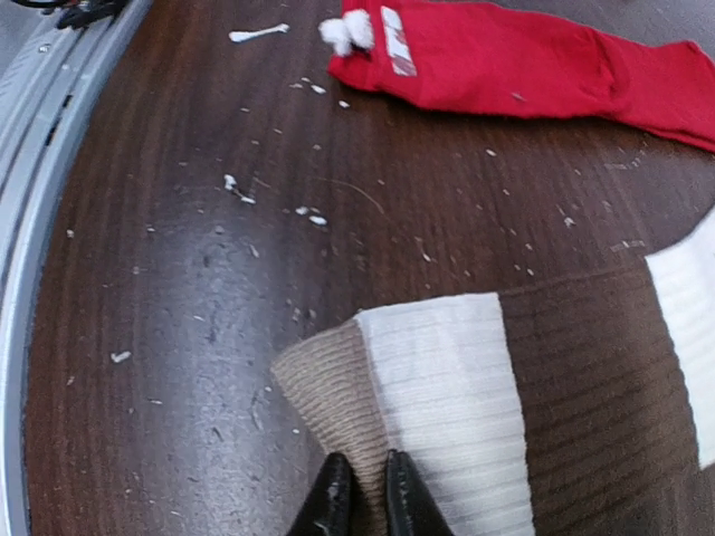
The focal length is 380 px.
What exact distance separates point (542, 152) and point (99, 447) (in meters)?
0.20

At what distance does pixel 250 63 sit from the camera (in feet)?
0.53

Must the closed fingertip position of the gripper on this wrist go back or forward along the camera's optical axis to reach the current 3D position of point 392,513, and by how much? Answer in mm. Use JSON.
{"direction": "back", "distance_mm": 28}

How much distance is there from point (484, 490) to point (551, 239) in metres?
0.09

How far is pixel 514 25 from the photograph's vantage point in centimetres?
15.3

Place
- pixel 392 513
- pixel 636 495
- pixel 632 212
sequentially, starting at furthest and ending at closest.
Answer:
pixel 632 212
pixel 636 495
pixel 392 513

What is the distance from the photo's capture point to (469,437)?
95mm

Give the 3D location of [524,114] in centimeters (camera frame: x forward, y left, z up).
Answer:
(13.2, -6.4, 5.9)

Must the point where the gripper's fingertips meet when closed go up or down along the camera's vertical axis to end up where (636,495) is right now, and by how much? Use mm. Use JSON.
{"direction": "down", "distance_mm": 21}

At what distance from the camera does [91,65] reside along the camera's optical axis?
0.18m

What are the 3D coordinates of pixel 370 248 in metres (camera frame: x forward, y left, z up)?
(0.122, -0.002, 0.005)

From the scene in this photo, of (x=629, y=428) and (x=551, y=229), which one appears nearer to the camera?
(x=629, y=428)

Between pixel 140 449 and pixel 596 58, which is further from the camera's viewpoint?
pixel 596 58

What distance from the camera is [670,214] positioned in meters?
0.13

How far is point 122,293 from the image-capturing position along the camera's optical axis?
11.8cm

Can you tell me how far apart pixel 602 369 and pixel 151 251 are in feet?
0.53

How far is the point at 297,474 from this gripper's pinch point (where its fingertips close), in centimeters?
2.1

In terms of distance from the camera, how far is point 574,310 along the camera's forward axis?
0.368 feet

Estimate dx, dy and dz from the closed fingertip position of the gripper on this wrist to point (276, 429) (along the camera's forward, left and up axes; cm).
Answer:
(0.9, 2.7, 0.7)

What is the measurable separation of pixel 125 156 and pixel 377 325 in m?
0.13

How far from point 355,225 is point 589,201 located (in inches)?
3.58

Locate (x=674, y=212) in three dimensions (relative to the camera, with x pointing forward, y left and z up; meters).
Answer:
(0.126, -0.136, 0.023)

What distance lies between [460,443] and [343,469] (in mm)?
34

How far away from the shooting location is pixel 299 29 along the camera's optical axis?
172 millimetres

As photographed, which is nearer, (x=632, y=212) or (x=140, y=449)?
(x=140, y=449)

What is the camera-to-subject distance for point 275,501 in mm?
93

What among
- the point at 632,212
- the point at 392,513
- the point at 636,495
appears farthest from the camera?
the point at 632,212
